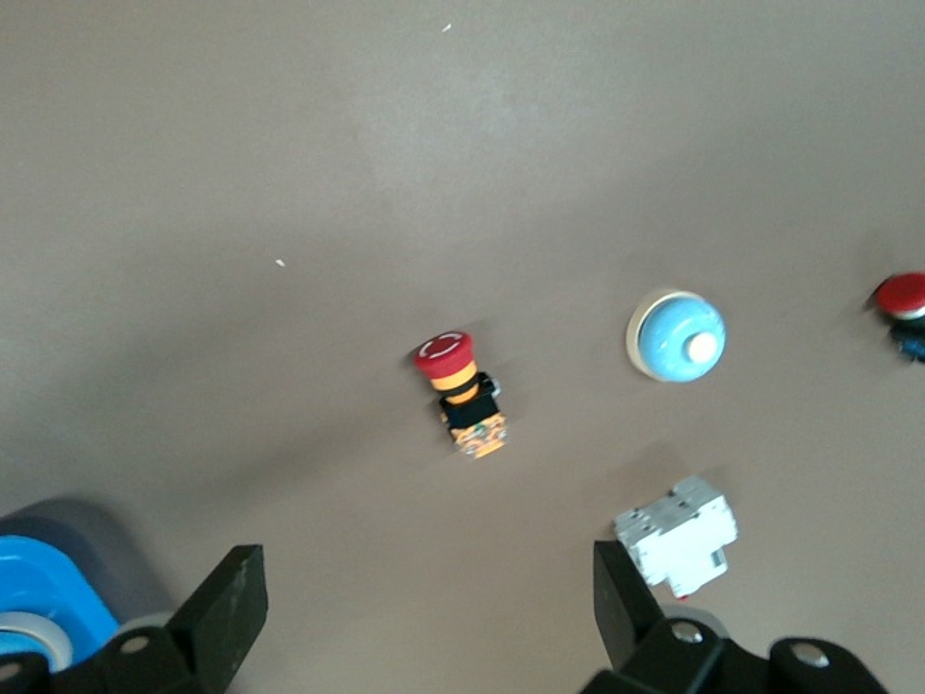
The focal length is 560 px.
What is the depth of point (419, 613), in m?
0.412
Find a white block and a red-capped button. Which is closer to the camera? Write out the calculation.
White block: pixel (675, 540), depth ≈ 40.6 cm
Red-capped button: pixel (463, 392), depth ≈ 34.7 cm
Comparison: 34.7 < 40.6
Answer: red-capped button
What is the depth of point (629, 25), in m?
0.342
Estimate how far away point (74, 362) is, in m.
0.318
